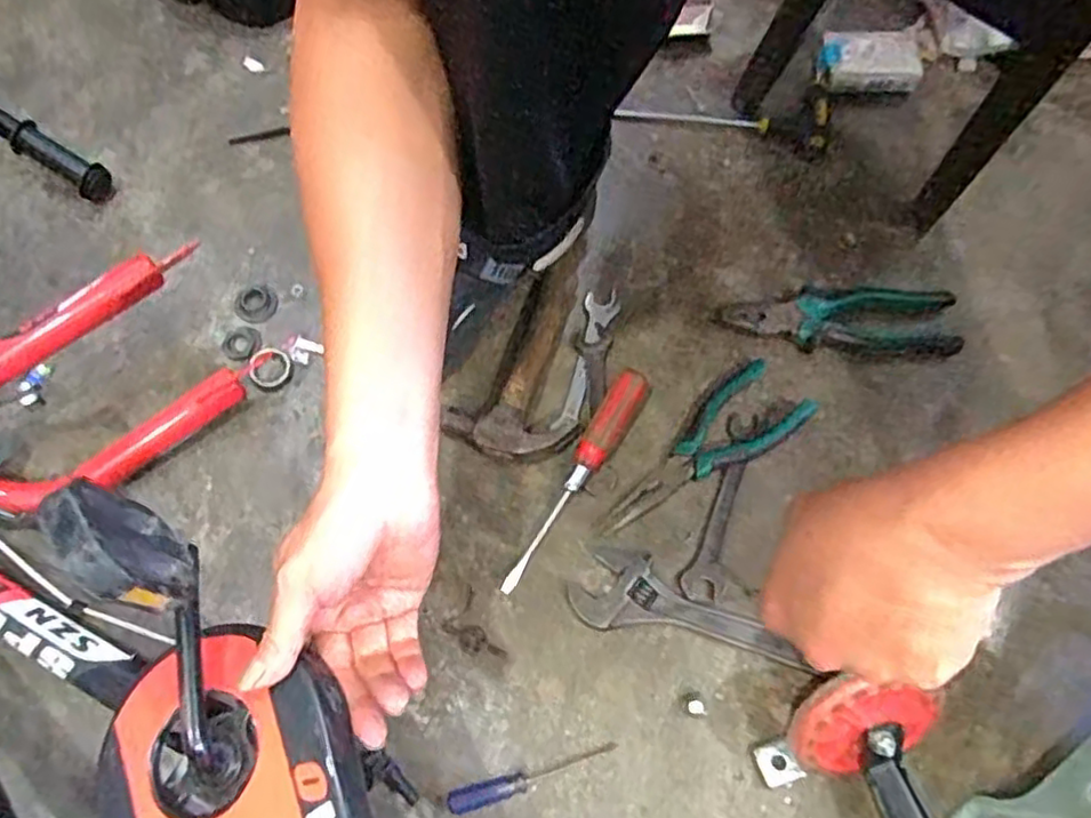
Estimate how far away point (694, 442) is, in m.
0.583
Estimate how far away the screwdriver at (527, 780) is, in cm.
54.2
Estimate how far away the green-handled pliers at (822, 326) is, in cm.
62.8
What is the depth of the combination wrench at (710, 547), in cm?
59.7
